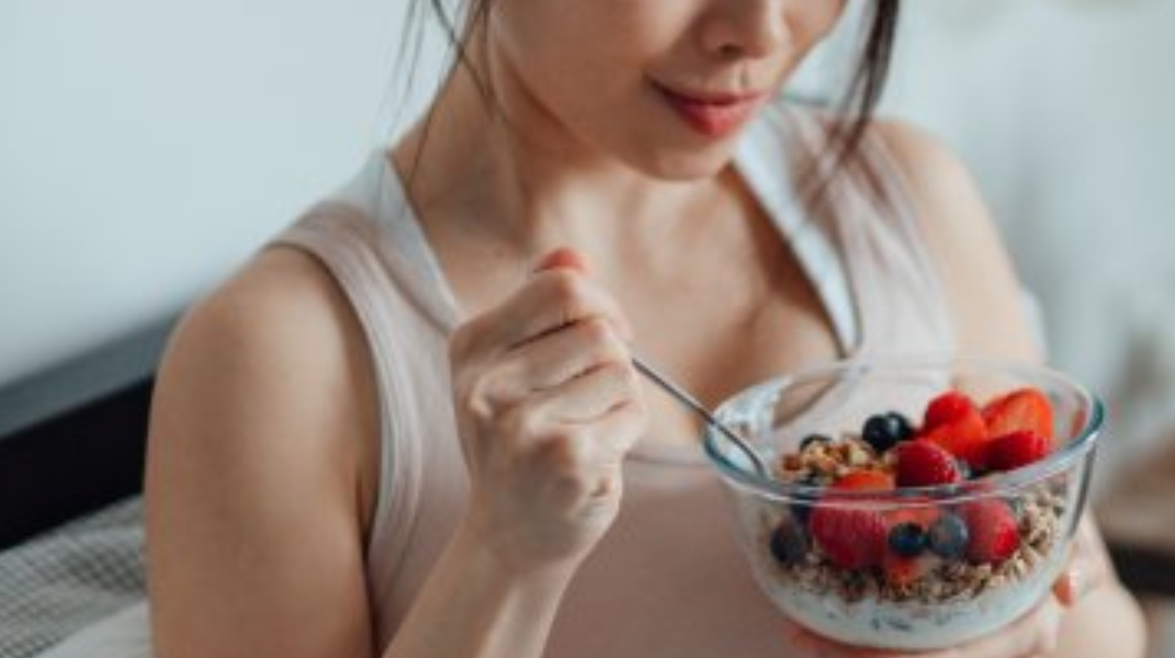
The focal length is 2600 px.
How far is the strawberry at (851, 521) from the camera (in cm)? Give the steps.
Opposite edges: (855, 470), (855, 570)
Physical size ≈ 4.3 cm
Size in the image = 570 - 470 = 100 px
Distance from the camera = focal length · physical size / size in the image = 2600 · 4.3 / 100 = 111.8 cm
